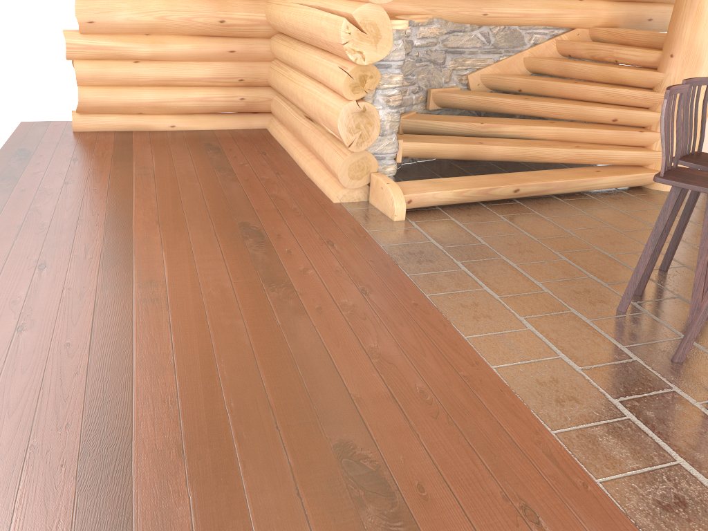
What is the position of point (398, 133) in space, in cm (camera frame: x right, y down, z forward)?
(45, -132, 613)

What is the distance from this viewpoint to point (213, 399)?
2.79 meters

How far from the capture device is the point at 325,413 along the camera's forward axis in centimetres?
273

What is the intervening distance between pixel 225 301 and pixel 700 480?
2542mm

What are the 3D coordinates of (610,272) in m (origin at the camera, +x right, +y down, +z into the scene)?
(1.79, 0.05, 4.28)

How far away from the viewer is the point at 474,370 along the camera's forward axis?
10.2 ft

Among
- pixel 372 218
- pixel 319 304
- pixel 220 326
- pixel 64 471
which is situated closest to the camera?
pixel 64 471

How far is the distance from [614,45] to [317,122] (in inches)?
128

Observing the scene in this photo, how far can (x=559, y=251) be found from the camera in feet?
15.1

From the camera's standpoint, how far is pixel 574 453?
256 centimetres

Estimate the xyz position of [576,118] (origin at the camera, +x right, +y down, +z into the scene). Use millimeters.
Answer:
(2273, -1502, 6270)

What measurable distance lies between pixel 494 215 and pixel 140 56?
4641 mm

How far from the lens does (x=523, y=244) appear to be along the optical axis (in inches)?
185

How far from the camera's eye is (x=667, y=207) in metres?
3.46

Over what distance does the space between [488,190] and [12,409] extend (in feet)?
13.1

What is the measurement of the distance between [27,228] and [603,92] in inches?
213

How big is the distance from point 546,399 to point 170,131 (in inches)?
241

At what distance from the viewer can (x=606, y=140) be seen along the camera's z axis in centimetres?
613

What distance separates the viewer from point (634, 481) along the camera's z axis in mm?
2433

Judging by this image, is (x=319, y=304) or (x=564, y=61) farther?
(x=564, y=61)

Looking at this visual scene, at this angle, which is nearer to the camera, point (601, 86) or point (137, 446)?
point (137, 446)

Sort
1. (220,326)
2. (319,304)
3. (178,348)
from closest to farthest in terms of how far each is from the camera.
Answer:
(178,348) < (220,326) < (319,304)
